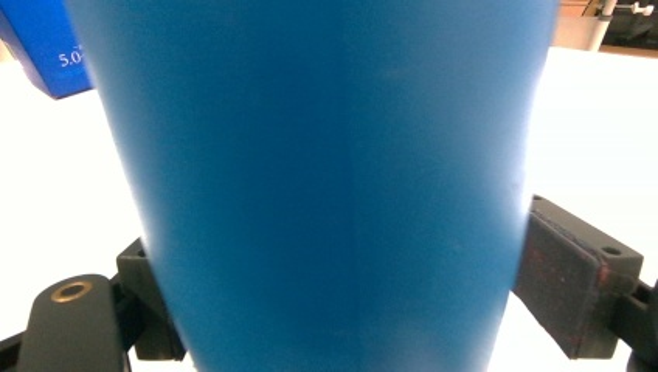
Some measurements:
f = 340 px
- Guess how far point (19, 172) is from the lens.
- Roughly 0.212 m.
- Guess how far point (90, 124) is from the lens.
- Roughly 0.262 m.
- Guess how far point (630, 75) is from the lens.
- Roughly 0.276 m.
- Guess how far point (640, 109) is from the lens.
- Roughly 0.227 m.
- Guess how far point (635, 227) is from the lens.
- Roughly 0.143 m.
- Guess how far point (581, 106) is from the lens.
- Roughly 0.235 m.
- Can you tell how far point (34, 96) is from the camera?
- Point (34, 96) sits about 0.324 m away.
